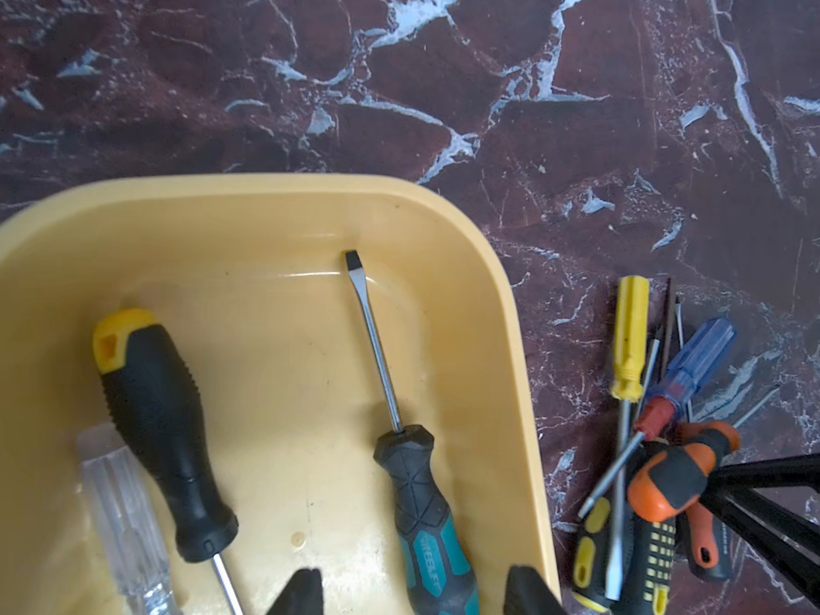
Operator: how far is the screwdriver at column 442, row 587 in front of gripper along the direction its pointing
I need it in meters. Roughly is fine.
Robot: 0.06
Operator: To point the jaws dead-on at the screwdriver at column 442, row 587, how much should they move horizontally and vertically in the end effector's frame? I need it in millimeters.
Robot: 12 right, 79 down
